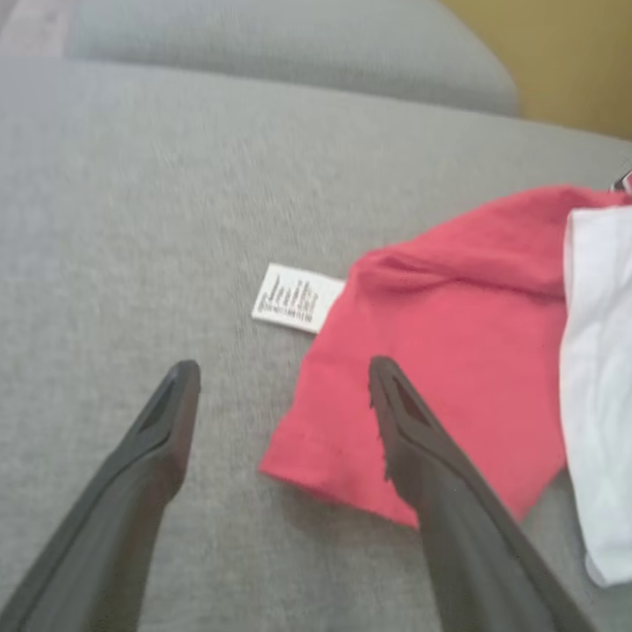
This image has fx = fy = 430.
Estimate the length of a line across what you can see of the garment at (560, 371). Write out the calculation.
True size ≈ 15.1 cm
Opposite edges: (507, 197), (624, 580)
Size in the image = √((624 − 507)² + (580 − 197)²) = 400 px
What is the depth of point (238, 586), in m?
0.113
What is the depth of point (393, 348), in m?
0.156
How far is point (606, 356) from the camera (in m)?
0.156
